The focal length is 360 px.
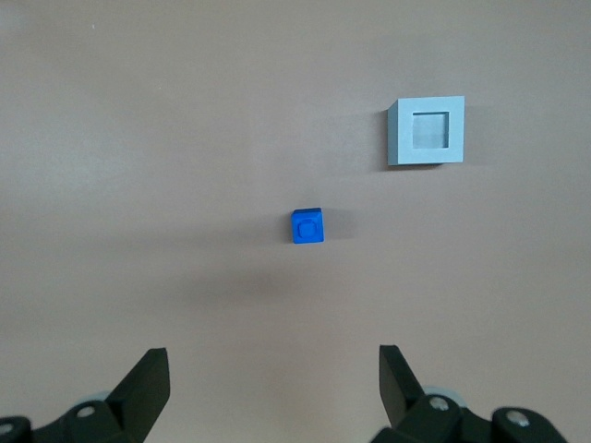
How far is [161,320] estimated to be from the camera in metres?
0.639

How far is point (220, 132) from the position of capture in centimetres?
59.0

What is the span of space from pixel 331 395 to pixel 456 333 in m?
0.246

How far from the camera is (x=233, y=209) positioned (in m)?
0.606

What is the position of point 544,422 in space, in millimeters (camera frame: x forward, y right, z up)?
(89, 62, -51)

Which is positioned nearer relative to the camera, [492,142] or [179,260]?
[492,142]

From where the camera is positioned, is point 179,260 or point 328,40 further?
point 179,260

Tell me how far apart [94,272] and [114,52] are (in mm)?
381

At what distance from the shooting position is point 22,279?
64.4 centimetres

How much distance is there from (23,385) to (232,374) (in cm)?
40.6

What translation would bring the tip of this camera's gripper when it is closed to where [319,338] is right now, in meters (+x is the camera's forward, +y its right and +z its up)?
(0.472, 0.046, -0.152)

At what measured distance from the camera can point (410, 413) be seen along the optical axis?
10.6 centimetres

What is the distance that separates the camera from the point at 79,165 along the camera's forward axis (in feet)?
2.004

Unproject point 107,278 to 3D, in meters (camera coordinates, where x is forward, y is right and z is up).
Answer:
(0.635, -0.345, -0.101)

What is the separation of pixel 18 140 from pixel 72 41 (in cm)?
19.6

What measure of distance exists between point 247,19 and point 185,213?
0.333m

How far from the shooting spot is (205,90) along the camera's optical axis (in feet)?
1.912

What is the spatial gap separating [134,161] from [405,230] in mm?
474

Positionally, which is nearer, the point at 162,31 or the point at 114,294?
the point at 162,31

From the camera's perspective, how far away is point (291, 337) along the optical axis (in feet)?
2.066

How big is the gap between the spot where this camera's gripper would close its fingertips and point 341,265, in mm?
461

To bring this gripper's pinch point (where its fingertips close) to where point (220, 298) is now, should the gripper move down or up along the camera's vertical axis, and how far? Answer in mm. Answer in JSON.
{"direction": "down", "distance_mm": 82}

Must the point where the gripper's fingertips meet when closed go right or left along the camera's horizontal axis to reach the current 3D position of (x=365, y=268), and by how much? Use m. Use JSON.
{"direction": "right", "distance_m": 0.121}

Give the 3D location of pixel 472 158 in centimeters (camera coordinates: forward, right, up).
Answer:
(57.2, 27.9, 10.3)

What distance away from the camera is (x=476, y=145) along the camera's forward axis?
1.867ft
